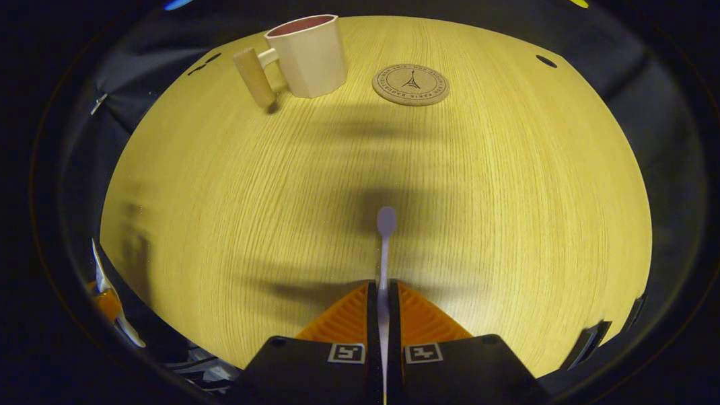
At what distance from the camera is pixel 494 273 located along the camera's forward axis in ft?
0.447

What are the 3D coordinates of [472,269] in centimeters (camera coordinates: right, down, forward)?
(8.4, 5.9, 14.1)

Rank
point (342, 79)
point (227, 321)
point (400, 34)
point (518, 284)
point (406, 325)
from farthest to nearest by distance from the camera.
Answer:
1. point (400, 34)
2. point (342, 79)
3. point (227, 321)
4. point (518, 284)
5. point (406, 325)

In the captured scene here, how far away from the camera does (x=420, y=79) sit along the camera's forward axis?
0.211 meters

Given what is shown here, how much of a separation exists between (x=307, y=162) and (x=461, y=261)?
6.53 inches

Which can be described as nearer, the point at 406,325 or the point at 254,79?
the point at 406,325

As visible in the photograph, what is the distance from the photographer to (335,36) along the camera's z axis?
161 millimetres

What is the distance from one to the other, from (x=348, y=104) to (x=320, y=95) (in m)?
0.043

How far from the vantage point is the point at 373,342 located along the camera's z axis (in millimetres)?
77

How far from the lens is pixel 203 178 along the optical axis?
21.9 cm

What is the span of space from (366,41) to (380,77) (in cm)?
14.5

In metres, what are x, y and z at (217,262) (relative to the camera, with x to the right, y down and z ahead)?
(-0.146, 0.069, 0.177)

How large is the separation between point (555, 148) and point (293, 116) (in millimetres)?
305

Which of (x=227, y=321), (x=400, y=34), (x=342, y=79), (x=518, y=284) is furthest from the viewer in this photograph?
(x=400, y=34)

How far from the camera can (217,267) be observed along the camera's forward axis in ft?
0.573

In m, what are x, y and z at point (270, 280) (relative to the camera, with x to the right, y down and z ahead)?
(-0.077, 0.076, 0.163)

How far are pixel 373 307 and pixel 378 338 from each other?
28mm

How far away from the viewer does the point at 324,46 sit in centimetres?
16.3

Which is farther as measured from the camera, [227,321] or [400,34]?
[400,34]

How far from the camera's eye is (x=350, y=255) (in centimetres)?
16.2

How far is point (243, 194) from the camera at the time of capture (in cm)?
19.9

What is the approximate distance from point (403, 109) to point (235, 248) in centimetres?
22.8

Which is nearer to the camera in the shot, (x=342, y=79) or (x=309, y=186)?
(x=309, y=186)
